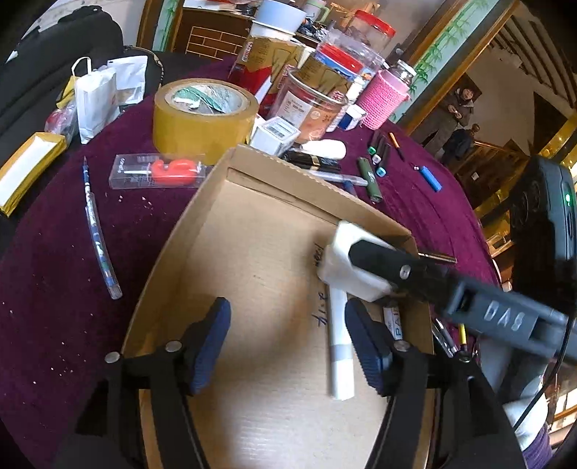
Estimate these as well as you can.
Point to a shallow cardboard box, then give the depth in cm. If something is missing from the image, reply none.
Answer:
<260, 230>, 18.0 centimeters
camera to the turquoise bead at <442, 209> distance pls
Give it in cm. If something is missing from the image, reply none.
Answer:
none
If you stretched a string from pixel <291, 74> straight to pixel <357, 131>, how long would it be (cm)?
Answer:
23.9
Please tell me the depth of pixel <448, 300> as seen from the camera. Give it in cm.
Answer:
6.5
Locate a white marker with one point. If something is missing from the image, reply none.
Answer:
<340, 346>
